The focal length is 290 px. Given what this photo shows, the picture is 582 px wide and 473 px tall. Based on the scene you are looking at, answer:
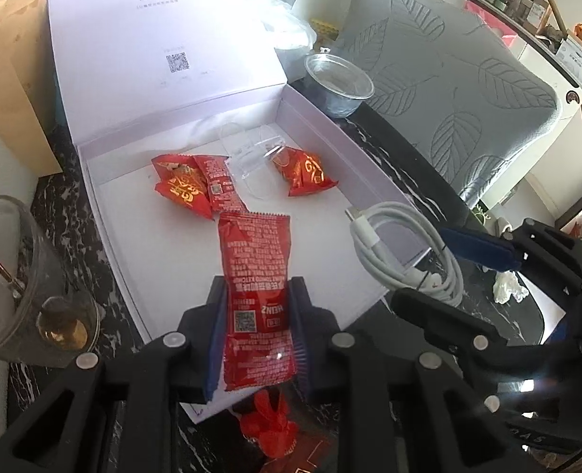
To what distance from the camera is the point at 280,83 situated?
27.4 centimetres

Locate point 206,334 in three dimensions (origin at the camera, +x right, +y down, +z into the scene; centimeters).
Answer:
(-2.5, 3.0, 8.3)

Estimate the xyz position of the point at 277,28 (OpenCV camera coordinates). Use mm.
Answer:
(-10, -237, 273)

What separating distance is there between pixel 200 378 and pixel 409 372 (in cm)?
5.9

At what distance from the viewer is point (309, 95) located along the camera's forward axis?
13.22 inches

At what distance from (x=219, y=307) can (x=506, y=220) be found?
1.97 m

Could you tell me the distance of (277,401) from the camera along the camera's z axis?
17.3cm

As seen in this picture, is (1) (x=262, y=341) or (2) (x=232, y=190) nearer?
(1) (x=262, y=341)

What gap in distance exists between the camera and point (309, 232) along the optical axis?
25.8cm

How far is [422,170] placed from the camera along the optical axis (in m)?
0.35

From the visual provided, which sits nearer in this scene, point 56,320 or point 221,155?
point 56,320

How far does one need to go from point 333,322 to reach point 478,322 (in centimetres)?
6.8

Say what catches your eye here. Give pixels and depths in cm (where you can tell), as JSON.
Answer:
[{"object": "long red sachet", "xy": [257, 280], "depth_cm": 11.3}, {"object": "spoon", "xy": [9, 280]}, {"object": "open white box", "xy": [331, 124], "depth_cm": 26.1}]

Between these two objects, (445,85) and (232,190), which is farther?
(445,85)

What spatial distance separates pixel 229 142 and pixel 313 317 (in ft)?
0.79

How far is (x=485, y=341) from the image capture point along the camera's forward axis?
0.09 m

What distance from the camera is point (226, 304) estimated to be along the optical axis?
4.17 inches

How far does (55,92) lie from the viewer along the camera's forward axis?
0.679 ft
